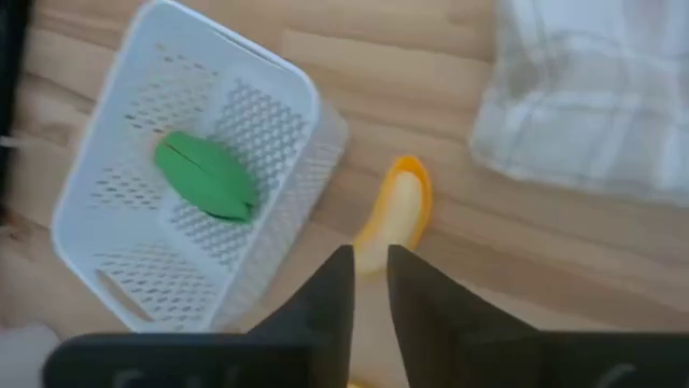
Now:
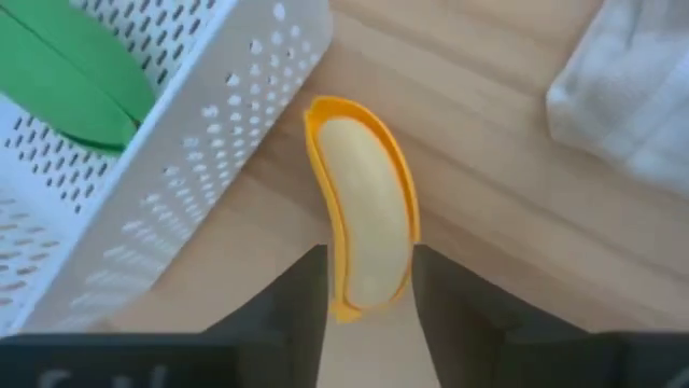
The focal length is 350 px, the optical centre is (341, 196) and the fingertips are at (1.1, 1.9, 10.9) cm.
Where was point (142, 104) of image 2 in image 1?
[251, 194]
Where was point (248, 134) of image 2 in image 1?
[308, 197]
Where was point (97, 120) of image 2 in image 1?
[226, 205]
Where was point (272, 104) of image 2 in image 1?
[319, 179]
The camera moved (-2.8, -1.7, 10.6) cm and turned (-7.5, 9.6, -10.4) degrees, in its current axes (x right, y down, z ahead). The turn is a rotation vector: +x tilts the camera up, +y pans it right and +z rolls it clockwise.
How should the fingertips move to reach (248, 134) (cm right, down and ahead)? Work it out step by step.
Same point in image 1: (308, 197)
Lens distortion: small
With the camera's turn undone = (308, 197) rotated by (7.5, -9.6, 10.4) degrees = (252, 139)
Parallax in y = 139 - 134 = 5 px, too small to triangulate
Estimated depth ~ 13.2 cm
Right of the camera = (x - centre x) * depth / focal length = (248 - 341) * 13.2 / 350 = -3.5 cm
Down from the camera = (y - centre y) * depth / focal length = (134 - 196) * 13.2 / 350 = -2.3 cm
From the fingertips = (right, down, depth) - fingertips = (-3.5, -2.3, 13.2) - (1.1, 1.9, 10.9) = (-4.6, -4.2, 2.3) cm
If I closed now, would that point be between the fingertips? no
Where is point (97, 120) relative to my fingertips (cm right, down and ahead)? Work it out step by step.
Same point in image 1: (226, 205)
Lens distortion: small
With the camera's turn undone = (226, 205) rotated by (7.5, -9.6, 10.4) degrees = (160, 130)
Parallax in x = 160 - 97 = 63 px
Pixels from centre = 160 - 341 = -181 px
Depth = (focal length * move right - pixels from centre * move ahead) / parallax = (350 * (-2.8) - (-181) * 10.6) / 63 = (-980 - (-1918.6)) / 63 = 938.6 / 63 = 14.9 cm
Right of the camera = (x - centre x) * depth / focal length = (97 - 341) * 14.9 / 350 = -10.4 cm
Down from the camera = (y - centre y) * depth / focal length = (120 - 196) * 14.9 / 350 = -3.2 cm
From the fingertips = (right, down, depth) - fingertips = (-10.4, -3.2, 14.9) - (1.1, 1.9, 10.9) = (-11.5, -5.1, 4.0) cm
If I closed now, would that point be between the fingertips? no
